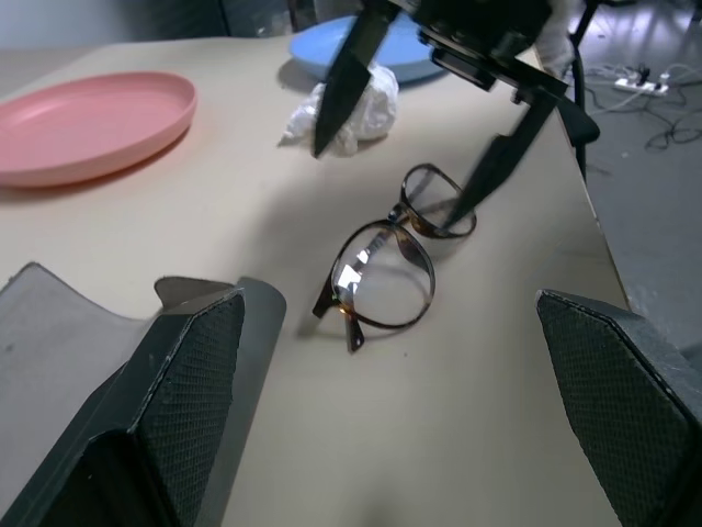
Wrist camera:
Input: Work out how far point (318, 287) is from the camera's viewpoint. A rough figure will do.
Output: approx. 0.22 m
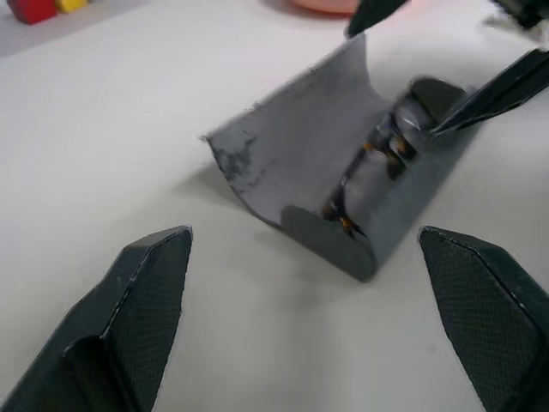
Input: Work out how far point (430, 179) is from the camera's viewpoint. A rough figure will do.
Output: approx. 0.18 m
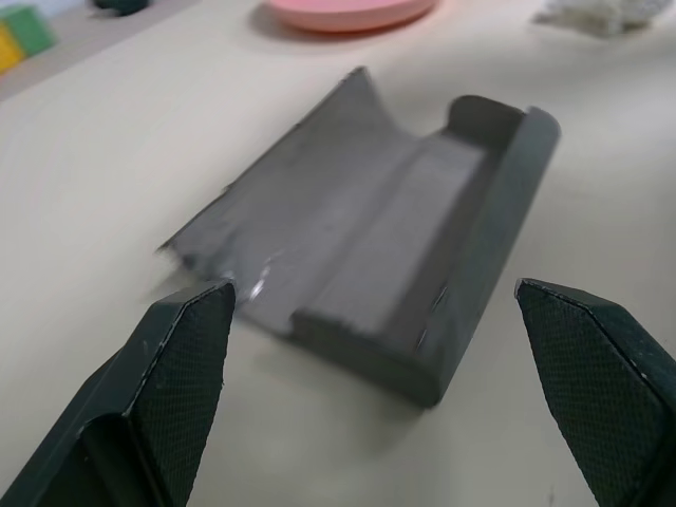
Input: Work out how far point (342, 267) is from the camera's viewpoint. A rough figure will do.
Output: approx. 0.19 m
